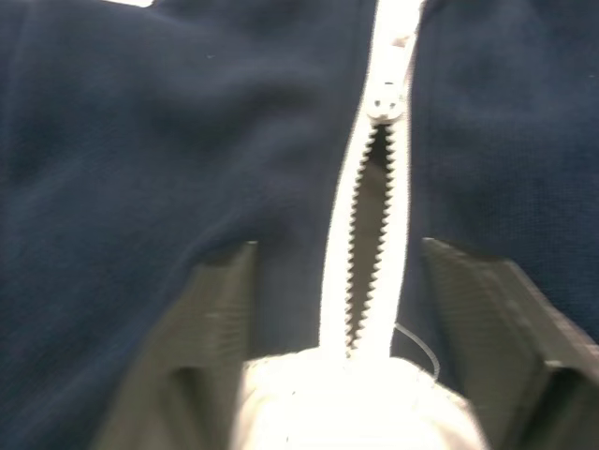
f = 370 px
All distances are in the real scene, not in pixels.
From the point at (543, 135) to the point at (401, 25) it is 5.8 centimetres.
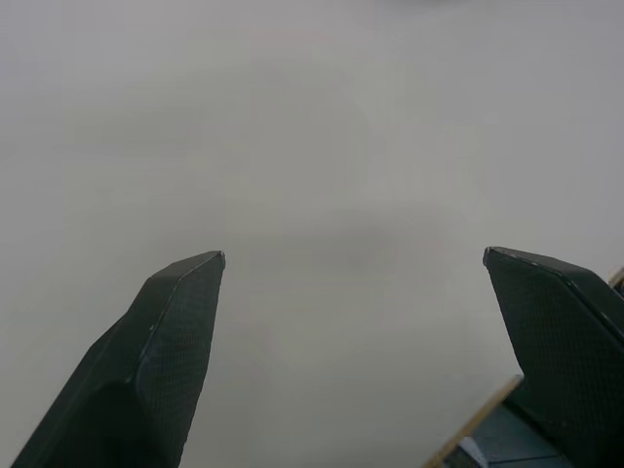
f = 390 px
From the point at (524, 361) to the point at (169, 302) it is 7.2 centimetres.
